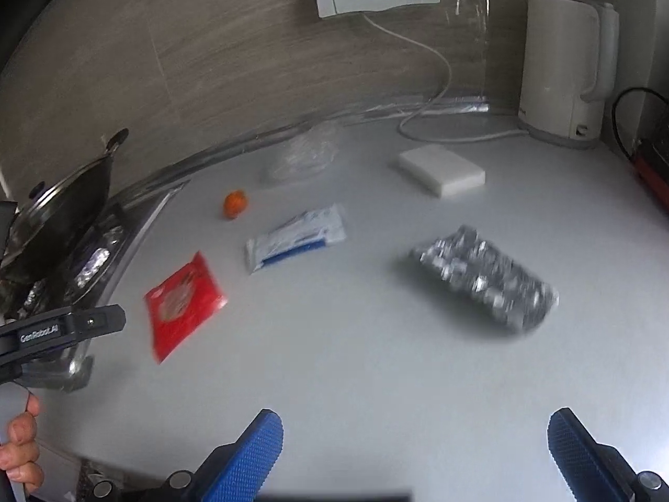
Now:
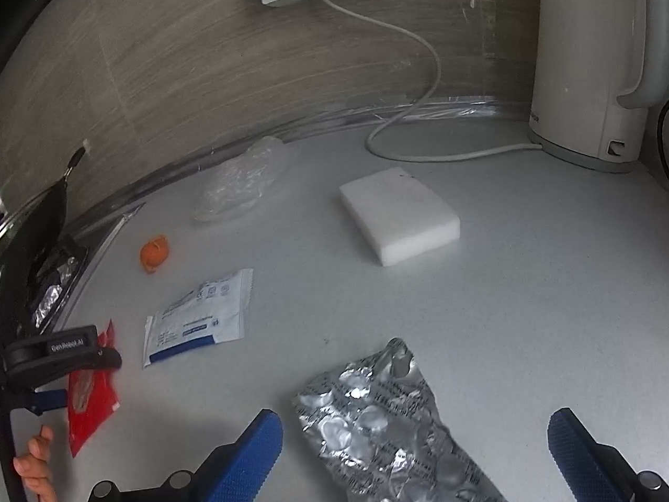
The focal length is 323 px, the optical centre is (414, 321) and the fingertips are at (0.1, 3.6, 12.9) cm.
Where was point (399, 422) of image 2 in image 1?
[475, 262]
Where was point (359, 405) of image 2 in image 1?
[449, 257]
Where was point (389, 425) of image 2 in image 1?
[469, 265]
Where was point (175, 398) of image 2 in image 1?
[295, 280]
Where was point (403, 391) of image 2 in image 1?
[475, 247]
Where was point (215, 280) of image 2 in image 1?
[315, 209]
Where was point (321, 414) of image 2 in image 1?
[432, 258]
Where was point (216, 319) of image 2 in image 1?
[326, 229]
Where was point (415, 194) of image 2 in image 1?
[453, 158]
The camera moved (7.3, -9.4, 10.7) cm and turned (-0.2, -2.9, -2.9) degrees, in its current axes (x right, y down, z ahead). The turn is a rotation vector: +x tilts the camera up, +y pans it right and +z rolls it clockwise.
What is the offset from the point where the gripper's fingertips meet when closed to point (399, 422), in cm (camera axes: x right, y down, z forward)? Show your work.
Same point in image 1: (475, 262)
Lens distortion: small
With the camera's turn undone = (475, 262) rotated by (0.2, 2.9, 2.9) degrees = (495, 264)
Disparity in y = 264 - 422 = -158 px
Pixels from centre = 264 - 321 = -57 px
Depth = (focal length · move down - pixels from centre · move ahead) / disparity = (323 · (-9.4) - (-57) · 10.7) / (-158) = (-3036.2 - (-609.9)) / (-158) = -2426.3 / (-158) = 15.4 cm
Right of the camera ≈ -0.7 cm
Down from the camera ≈ 5.0 cm
From the fingertips = (right, down, depth) - fingertips = (-0.7, 5.0, 15.4) - (0.1, 3.6, 12.9) = (-0.8, 1.4, 2.5) cm
If I closed now, would that point be between the fingertips? no
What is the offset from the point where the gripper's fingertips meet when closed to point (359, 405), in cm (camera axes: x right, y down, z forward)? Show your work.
Same point in image 1: (449, 257)
Lens distortion: small
With the camera's turn undone = (449, 257) rotated by (0.2, 2.9, 2.9) degrees = (469, 258)
Disparity in y = 258 - 405 = -147 px
Pixels from centre = 258 - 321 = -63 px
Depth = (focal length · move down - pixels from centre · move ahead) / disparity = (323 · (-9.4) - (-63) · 10.7) / (-147) = (-3036.2 - (-674.1)) / (-147) = -2362.1 / (-147) = 16.1 cm
Right of the camera = (x - centre x) · depth / focal length = (359 - 414) · 16.1 / 323 = -2.7 cm
Down from the camera = (y - centre y) · depth / focal length = (405 - 321) · 16.1 / 323 = 4.2 cm
From the fingertips = (right, down, depth) - fingertips = (-2.7, 4.2, 16.1) - (0.1, 3.6, 12.9) = (-2.8, 0.6, 3.2) cm
If I closed now, would that point be between the fingertips? no
